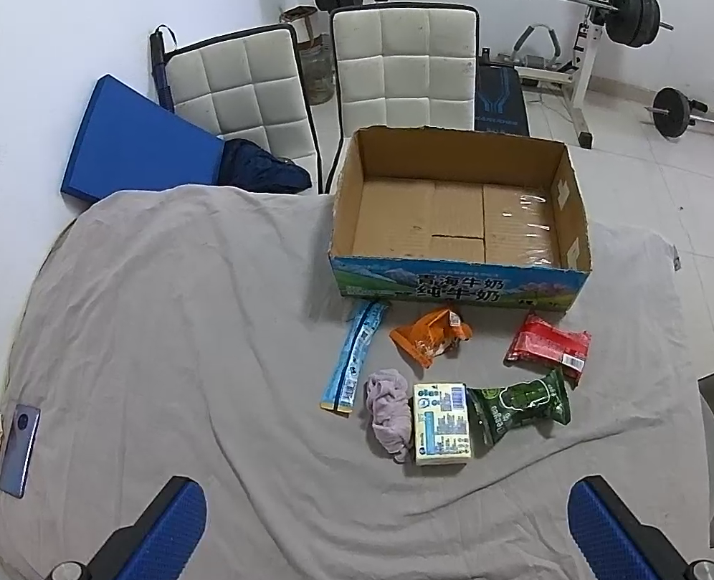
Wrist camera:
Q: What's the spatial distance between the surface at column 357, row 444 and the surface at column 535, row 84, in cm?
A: 228.3
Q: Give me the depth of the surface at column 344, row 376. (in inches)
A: 21.7
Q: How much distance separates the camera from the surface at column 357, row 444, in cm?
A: 51.1
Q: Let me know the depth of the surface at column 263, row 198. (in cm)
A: 73.7
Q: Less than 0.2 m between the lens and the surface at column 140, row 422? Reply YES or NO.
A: NO
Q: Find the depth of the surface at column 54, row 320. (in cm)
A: 62.4
